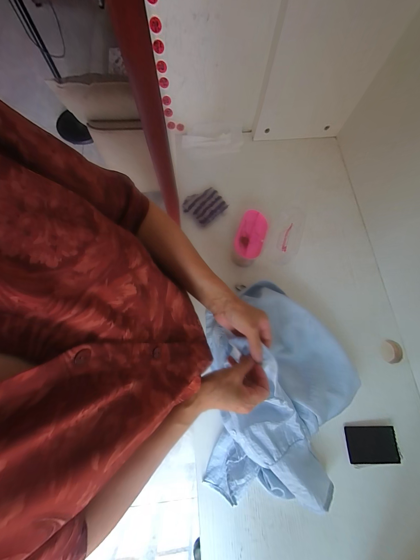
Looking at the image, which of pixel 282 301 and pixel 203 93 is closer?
pixel 282 301

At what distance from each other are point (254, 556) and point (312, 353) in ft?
1.300

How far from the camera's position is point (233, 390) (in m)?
0.307

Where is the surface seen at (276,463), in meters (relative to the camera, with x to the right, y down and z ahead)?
(0.125, 0.343, 0.396)

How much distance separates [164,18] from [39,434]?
691mm

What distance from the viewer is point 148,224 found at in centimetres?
32.0

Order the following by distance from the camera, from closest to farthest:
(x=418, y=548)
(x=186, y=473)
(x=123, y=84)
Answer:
(x=418, y=548)
(x=123, y=84)
(x=186, y=473)

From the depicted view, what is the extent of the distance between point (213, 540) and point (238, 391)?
365 millimetres

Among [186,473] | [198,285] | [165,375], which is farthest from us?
[186,473]

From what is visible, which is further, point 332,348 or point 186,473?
point 186,473

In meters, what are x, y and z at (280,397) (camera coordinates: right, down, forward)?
(0.130, 0.218, 0.392)

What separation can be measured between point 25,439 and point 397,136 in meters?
1.084

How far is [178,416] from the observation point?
0.983 ft

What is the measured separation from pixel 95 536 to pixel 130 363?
0.691 ft

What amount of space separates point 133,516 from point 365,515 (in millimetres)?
1614

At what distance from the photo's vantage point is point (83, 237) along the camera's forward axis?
0.577 feet

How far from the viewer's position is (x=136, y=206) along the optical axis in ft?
1.014

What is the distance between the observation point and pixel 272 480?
41.8cm

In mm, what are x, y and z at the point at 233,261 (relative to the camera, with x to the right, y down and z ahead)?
(62, -48, 558)

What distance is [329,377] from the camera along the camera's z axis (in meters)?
0.456

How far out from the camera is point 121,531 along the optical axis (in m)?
1.317

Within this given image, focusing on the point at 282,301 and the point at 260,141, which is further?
the point at 260,141

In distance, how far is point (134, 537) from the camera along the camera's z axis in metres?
1.267
